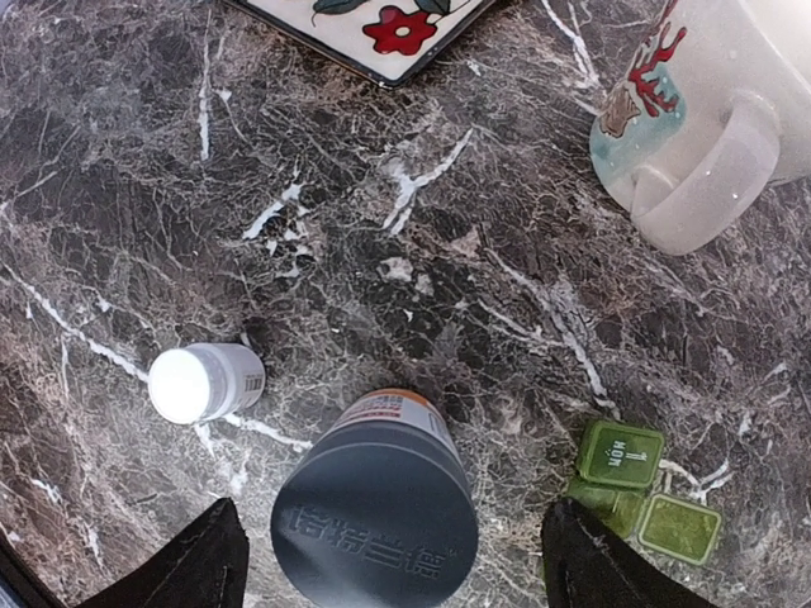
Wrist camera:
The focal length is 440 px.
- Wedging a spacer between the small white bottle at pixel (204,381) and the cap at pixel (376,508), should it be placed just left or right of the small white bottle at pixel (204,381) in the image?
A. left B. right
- B
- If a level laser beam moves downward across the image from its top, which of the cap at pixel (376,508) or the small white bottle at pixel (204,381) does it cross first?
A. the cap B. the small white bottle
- B
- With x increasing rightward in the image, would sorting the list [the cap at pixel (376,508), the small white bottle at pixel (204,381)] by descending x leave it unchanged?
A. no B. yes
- B
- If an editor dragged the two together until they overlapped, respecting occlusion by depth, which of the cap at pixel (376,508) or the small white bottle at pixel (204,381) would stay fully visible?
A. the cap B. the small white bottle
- A
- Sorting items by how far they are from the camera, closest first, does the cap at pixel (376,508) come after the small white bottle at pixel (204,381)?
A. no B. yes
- A
